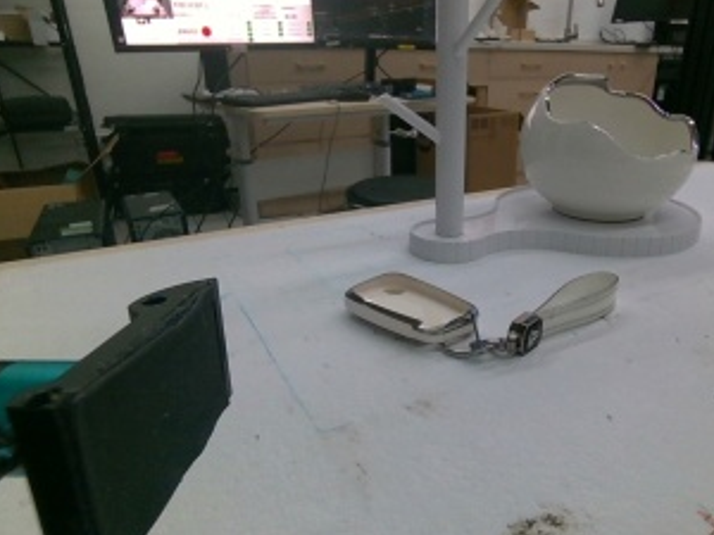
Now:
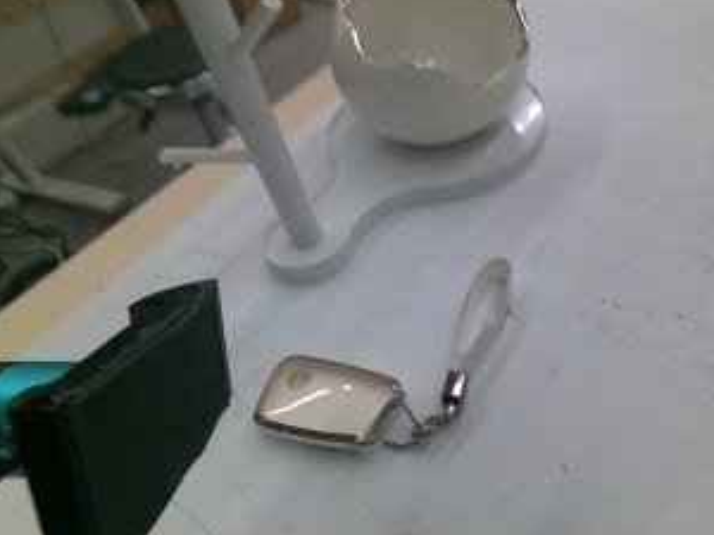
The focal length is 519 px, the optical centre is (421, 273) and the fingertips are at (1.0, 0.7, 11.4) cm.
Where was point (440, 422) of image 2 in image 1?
[500, 347]
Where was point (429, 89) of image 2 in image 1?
[596, 152]
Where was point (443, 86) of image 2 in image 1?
[609, 149]
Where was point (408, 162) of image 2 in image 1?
[558, 222]
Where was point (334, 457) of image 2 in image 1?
[393, 343]
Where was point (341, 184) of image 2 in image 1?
[494, 218]
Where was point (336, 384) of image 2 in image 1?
[424, 296]
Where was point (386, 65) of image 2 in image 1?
[567, 121]
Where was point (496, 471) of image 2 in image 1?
[536, 395]
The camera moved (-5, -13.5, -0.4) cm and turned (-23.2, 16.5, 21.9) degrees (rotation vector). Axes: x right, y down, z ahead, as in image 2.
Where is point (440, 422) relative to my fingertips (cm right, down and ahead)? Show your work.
Match in image 1: (500, 347)
Lens distortion: small
With the camera's turn undone = (500, 347) rotated by (23.2, -16.5, -21.9) degrees = (332, 130)
Parallax in y = 130 - 422 = -292 px
Pixels from centre = 130 - 273 = -143 px
Depth = (focal length · move down - pixels from centre · move ahead) / parallax = (519 · (-13.5) - (-143) · (-0.4)) / (-292) = (-7006.5 - 57.2) / (-292) = -7063.7 / (-292) = 24.2 cm
Right of the camera = (x - centre x) · depth / focal length = (440 - 421) · 24.2 / 519 = 0.9 cm
Down from the camera = (y - centre y) · depth / focal length = (422 - 273) · 24.2 / 519 = 6.9 cm
Offset = (right, down, depth) - fingertips = (0.9, 6.9, 24.2) - (1.0, 0.7, 11.4) = (-0.1, 6.2, 12.8) cm
Between the fingers? no
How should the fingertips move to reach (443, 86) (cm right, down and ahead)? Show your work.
Match in image 1: (609, 149)
Lens distortion: small
With the camera's turn undone = (609, 149) rotated by (23.2, -16.5, -21.9) degrees = (363, -143)
Parallax in y = -143 - 86 = -229 px
Pixels from centre = -143 - 273 = -416 px
Depth = (focal length · move down - pixels from centre · move ahead) / parallax = (519 · (-13.5) - (-416) · (-0.4)) / (-229) = (-7006.5 - 166.4) / (-229) = -7172.9 / (-229) = 31.3 cm
Right of the camera = (x - centre x) · depth / focal length = (443 - 421) · 31.3 / 519 = 1.3 cm
Down from the camera = (y - centre y) · depth / focal length = (86 - 273) · 31.3 / 519 = -11.3 cm
Offset = (right, down, depth) - fingertips = (1.3, -11.3, 31.3) - (1.0, 0.7, 11.4) = (0.3, -12.0, 19.9) cm
Between the fingers? no
